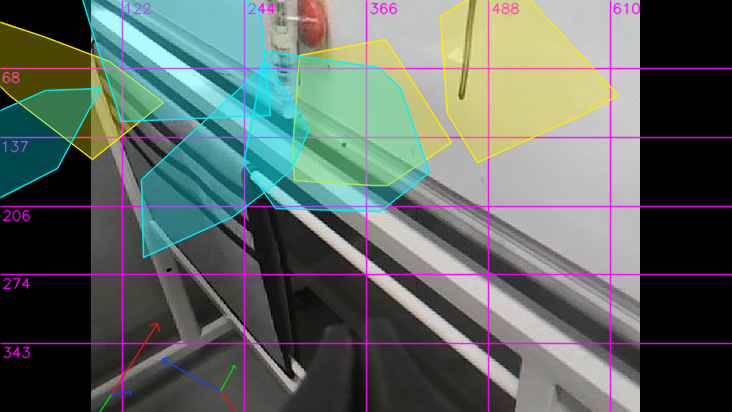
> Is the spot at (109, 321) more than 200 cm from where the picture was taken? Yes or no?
no
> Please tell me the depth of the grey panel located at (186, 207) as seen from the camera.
about 74.3 cm
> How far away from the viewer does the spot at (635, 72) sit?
about 19.9 cm
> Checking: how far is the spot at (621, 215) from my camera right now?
about 22.7 cm
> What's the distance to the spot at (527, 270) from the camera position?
about 27.8 cm
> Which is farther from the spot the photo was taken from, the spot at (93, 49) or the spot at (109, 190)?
the spot at (109, 190)
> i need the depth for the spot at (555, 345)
about 28.3 cm
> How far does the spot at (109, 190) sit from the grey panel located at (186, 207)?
about 35.8 cm
